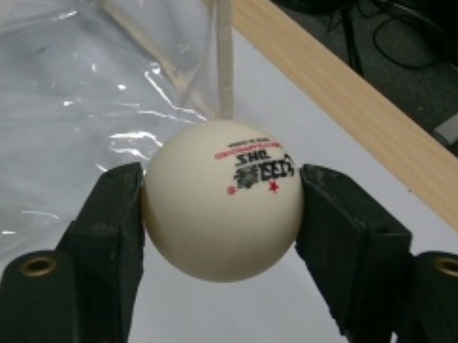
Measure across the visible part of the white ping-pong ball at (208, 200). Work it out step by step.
True size ≈ 3.4 cm
Opposite edges: (142, 200), (302, 200)
Apparent size = 302 − 142 = 160 px
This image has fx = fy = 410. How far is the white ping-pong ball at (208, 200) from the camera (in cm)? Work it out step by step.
Distance from the camera = focal length × true size ÷ apparent size = 410 × 3.4 ÷ 160 = 8.7 cm
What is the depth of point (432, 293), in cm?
6.1
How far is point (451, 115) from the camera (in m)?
1.311
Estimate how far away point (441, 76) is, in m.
1.412
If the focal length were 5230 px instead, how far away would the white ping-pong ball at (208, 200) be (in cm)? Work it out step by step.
Distance from the camera = focal length × true size ÷ apparent size = 5230 × 3.4 ÷ 160 = 111.1 cm
